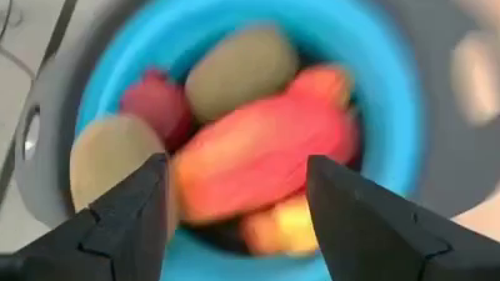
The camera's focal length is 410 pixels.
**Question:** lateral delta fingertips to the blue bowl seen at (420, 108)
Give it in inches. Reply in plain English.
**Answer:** Maybe 3.2 in right.

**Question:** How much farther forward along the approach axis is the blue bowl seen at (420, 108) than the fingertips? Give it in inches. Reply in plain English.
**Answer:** The blue bowl seen at (420, 108): 2.3 in.

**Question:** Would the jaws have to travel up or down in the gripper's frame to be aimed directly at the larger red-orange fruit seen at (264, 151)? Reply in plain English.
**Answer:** It's down in the gripper's frame.

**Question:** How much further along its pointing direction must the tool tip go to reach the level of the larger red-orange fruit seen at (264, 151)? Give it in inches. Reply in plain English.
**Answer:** That'd be 3.1 in.

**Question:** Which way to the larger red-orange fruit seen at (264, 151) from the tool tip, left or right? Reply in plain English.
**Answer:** Going by the photo, right.

